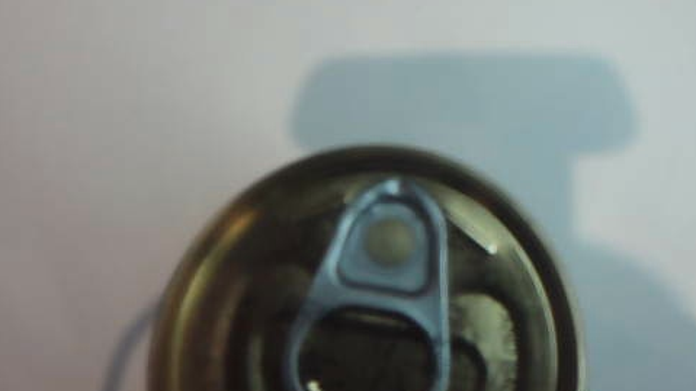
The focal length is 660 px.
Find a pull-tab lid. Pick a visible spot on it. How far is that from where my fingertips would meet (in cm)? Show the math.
Where the fingertips would meet: pixel (385, 389), depth ≈ 9.6 cm
Pull-tab lid: pixel (366, 323), depth ≈ 8.3 cm
Forward = object depth − fingertip depth = 8.3 − 9.6 = -1.3 cm
Right of the fingertips ≈ -0.1 cm
Down from the fingertips ≈ -1.3 cm
Straight-line distance = √(forward² + right² + down²) = √((-1.3)² + (-0.1)² + (-1.3)²) = 1.8 cm
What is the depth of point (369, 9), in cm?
17.1
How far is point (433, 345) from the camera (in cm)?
8.2
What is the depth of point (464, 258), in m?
0.086
